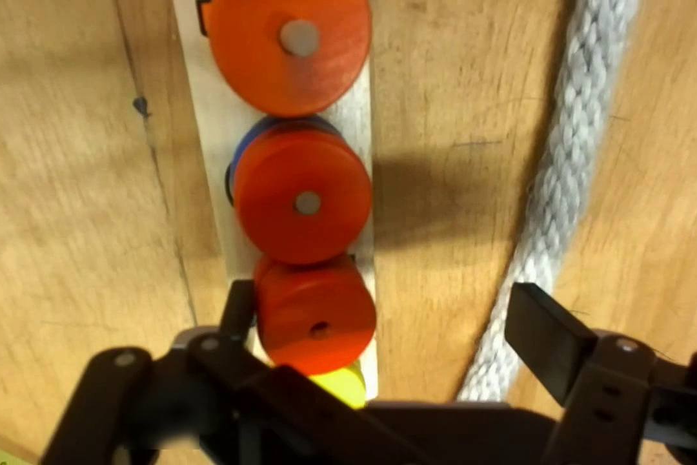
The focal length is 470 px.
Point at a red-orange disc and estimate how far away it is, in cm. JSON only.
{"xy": [299, 165], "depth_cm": 12.5}
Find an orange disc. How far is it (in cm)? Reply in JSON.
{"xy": [290, 84], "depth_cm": 11.6}
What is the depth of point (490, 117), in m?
0.166
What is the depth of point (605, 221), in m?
0.196
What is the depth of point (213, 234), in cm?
17.0
